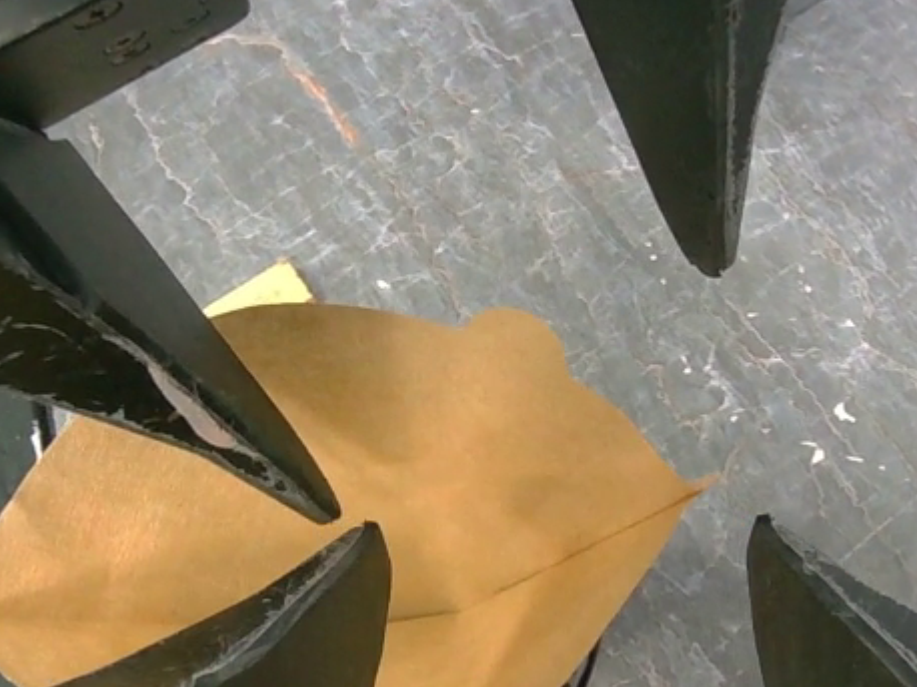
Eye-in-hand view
- Determine if the end effector, advanced 44 millimetres along its pointing direction, would still be short of the brown paper coffee filter.
- no
- How far must the arm move sideways so the gripper is aligned with the brown paper coffee filter?
- About 16 millimetres to the left.
